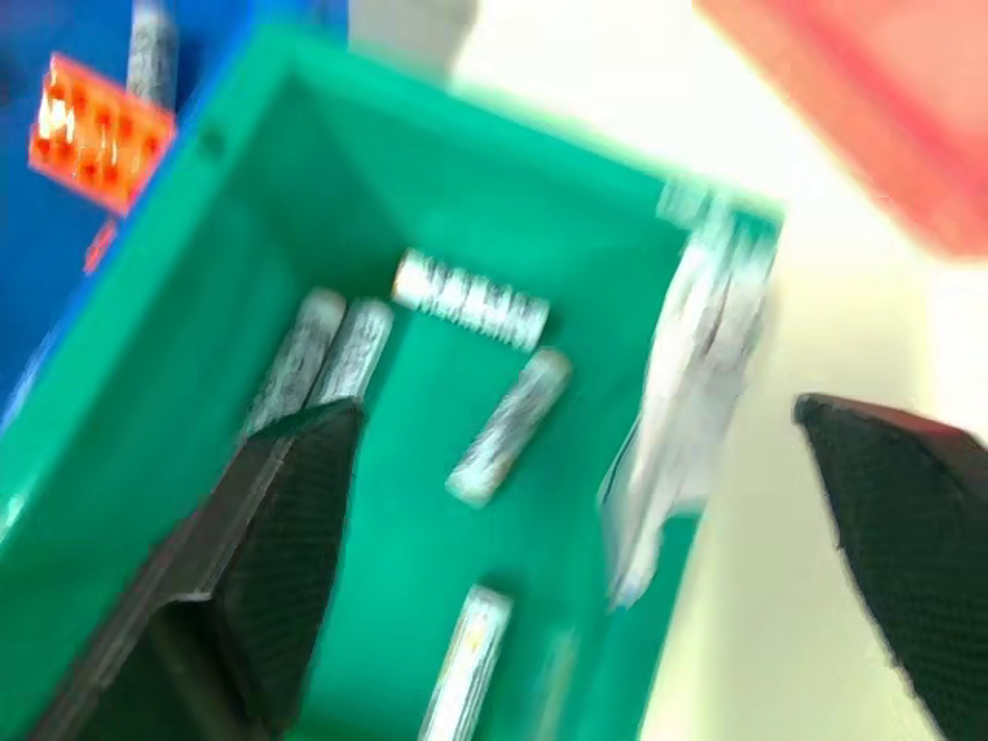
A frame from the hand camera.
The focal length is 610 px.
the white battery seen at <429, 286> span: 4.9 centimeters
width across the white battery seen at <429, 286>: 1.7 centimeters
